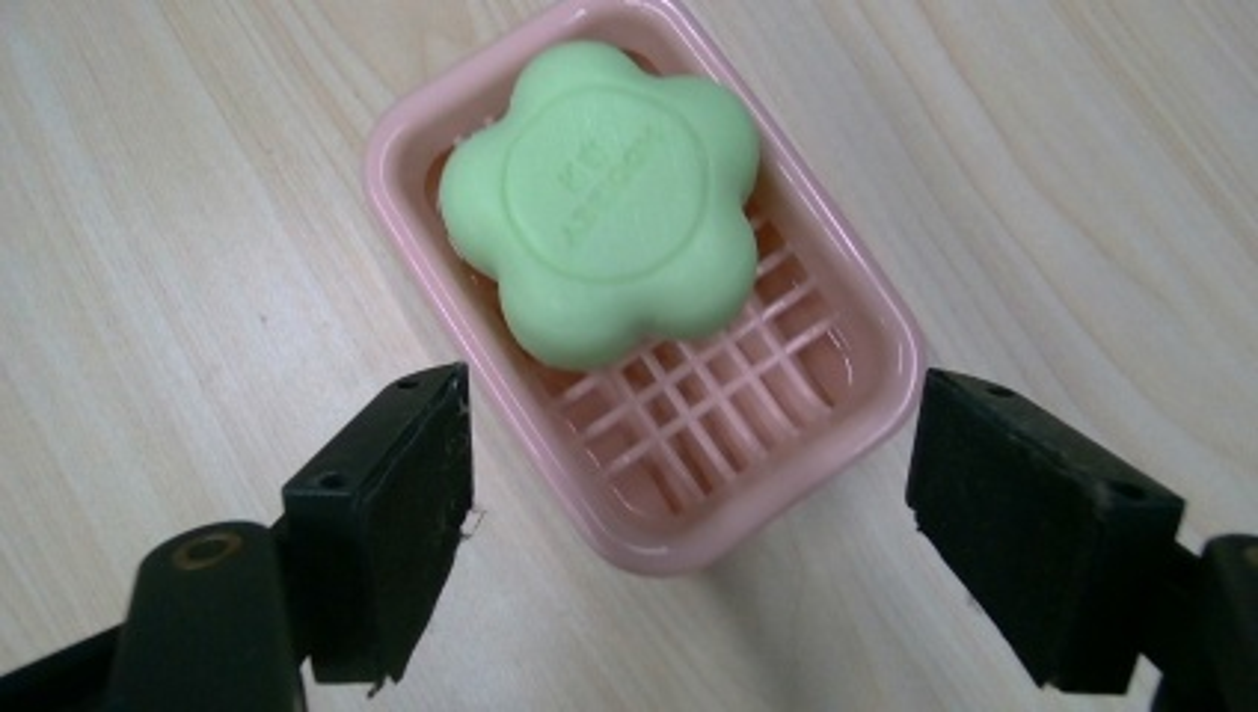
Planning a pinch grasp on the green flower-shaped soap at (594, 188): how wide is it (m)? Number only.
=> 0.059
Tell me the distance between the pink soap dish at (683, 440) and the green flower-shaped soap at (594, 188). [m] Number only.
=> 0.068
Depth check: which is nearer the camera, the green flower-shaped soap at (594, 188) or the pink soap dish at (683, 440)?
=> green flower-shaped soap
